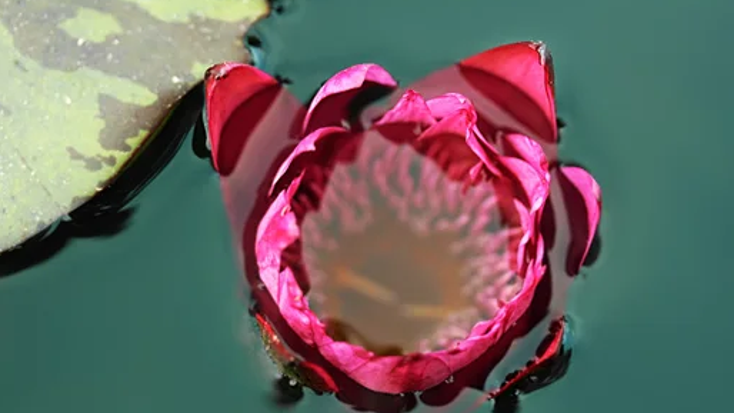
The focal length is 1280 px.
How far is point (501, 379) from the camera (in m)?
0.318
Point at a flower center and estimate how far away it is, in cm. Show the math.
Pixel: (403, 250)
Opposite edges: (303, 210), (511, 296)
Size in pixels = √((511 - 303)² + (296 - 210)²) = 225 px
Physical size ≈ 5.8 cm
Distance = focal length × physical size / size in pixels = 1280 × 5.8 / 225 = 33.0 cm
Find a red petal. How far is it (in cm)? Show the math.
Pixel: (501, 90)
Opposite edges: (411, 83), (553, 102)
Size in pixels = √((553 - 411)² + (102 - 83)²) = 143 px
Physical size ≈ 3.5 cm
Distance = focal length × physical size / size in pixels = 1280 × 3.5 / 143 = 31.3 cm
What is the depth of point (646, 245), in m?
0.331
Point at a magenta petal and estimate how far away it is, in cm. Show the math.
Pixel: (580, 212)
Opposite edges: (576, 273), (580, 169)
Size in pixels = √((580 - 576)² + (273 - 169)²) = 104 px
Physical size ≈ 2.5 cm
Distance = focal length × physical size / size in pixels = 1280 × 2.5 / 104 = 30.8 cm
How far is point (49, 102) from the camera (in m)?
0.307
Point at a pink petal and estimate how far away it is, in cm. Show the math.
Pixel: (246, 140)
Opposite edges: (249, 66), (249, 277)
Size in pixels = 277 - 66 = 211 px
Physical size ≈ 5.1 cm
Distance = focal length × physical size / size in pixels = 1280 × 5.1 / 211 = 30.9 cm
